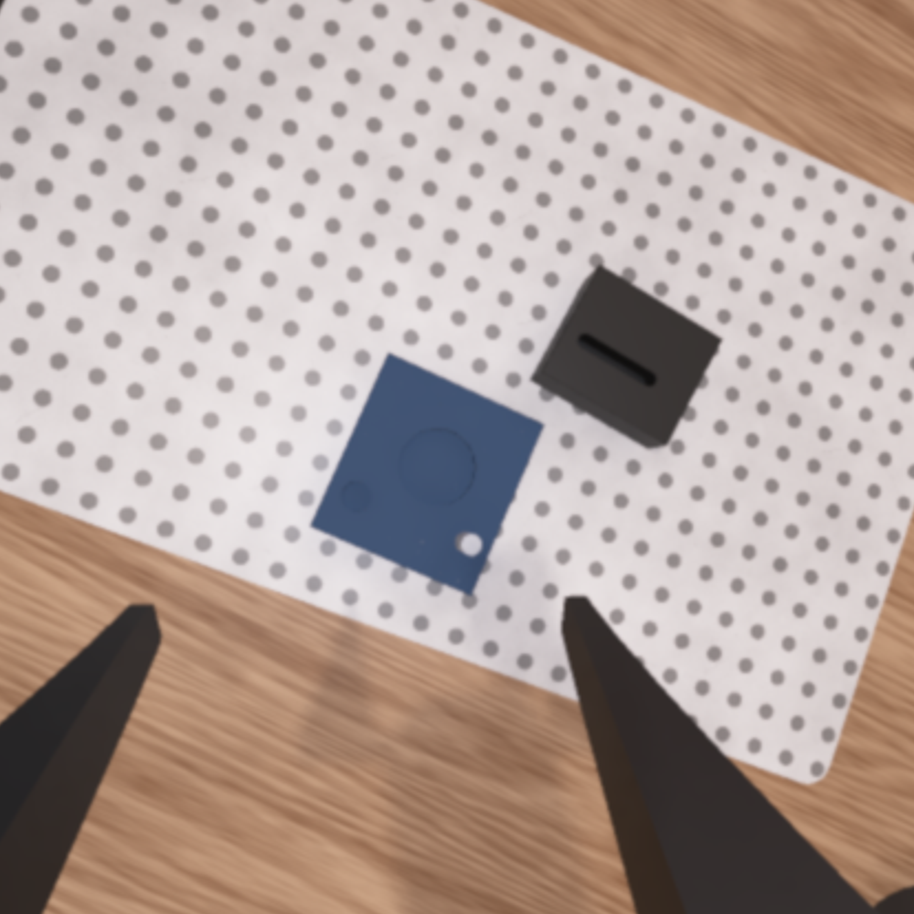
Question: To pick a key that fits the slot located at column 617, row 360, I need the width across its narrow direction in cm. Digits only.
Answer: 0.7

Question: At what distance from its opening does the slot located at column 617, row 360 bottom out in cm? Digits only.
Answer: 1.2

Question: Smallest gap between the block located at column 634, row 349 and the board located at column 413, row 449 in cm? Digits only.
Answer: 1.6

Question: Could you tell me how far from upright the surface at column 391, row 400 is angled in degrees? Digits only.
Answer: 90

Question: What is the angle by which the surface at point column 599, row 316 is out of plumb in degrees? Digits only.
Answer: 90

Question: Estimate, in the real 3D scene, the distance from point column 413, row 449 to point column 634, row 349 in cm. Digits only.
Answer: 10.8

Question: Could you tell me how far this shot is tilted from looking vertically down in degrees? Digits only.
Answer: 9

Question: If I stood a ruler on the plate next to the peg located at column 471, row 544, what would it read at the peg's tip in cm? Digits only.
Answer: 1.8

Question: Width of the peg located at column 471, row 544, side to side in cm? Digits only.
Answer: 0.9

